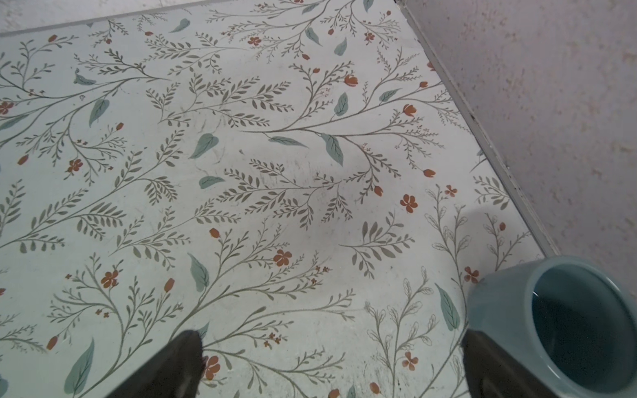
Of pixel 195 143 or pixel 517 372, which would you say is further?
pixel 195 143

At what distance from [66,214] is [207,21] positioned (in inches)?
10.09

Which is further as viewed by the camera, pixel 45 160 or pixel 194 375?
pixel 45 160

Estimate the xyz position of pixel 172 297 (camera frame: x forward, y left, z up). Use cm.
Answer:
(23.1, 11.8, -7.5)

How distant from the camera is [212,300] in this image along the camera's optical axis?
0.230m

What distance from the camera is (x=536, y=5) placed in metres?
0.248

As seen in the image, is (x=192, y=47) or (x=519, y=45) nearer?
(x=519, y=45)

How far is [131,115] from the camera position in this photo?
29.4 centimetres

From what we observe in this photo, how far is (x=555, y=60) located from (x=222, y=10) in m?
0.382

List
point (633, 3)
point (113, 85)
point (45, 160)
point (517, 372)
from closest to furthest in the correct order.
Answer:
point (517, 372) < point (633, 3) < point (45, 160) < point (113, 85)

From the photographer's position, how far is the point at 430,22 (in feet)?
1.302

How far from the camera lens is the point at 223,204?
0.260m

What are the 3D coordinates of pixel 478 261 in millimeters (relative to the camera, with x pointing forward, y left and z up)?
(243, -146, -53)

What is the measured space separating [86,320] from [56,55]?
28.6cm

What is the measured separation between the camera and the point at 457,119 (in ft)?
0.977

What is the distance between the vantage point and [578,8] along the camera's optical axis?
0.217 m

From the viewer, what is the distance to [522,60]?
0.276 meters

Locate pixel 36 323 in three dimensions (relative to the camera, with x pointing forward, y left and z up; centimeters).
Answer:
(22.3, 21.5, -8.8)

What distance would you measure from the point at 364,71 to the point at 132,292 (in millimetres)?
311

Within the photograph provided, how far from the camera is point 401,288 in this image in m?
0.235

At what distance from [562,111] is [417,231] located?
0.589ft

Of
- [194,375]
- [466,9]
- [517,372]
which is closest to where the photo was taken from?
[517,372]

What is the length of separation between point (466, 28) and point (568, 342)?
33.6cm
